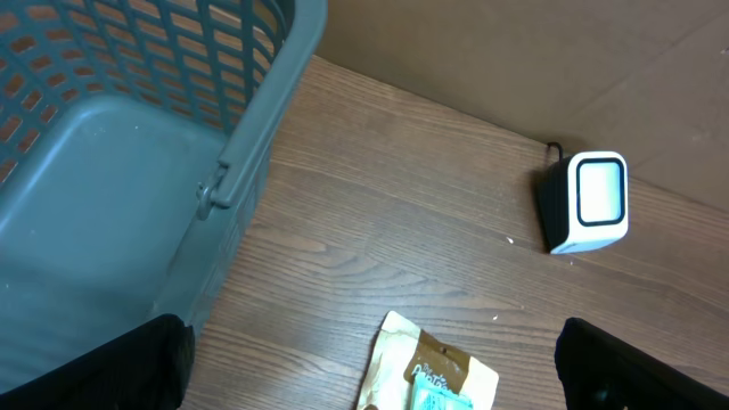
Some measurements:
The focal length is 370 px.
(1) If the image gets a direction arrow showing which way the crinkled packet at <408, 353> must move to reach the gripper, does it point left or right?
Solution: left
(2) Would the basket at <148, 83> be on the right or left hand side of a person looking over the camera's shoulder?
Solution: left
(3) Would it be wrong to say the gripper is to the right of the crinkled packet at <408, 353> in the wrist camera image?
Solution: yes
